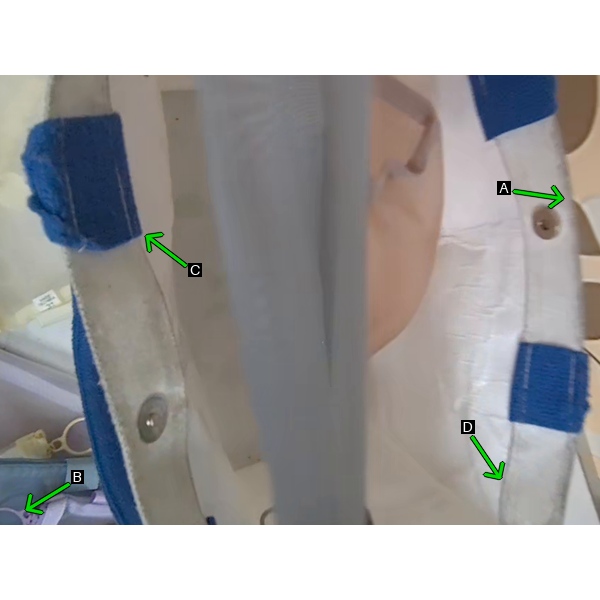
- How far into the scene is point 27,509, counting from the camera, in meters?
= 0.335
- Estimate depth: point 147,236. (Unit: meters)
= 0.162
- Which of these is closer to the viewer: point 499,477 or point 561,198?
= point 561,198
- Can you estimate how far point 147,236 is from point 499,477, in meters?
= 0.203
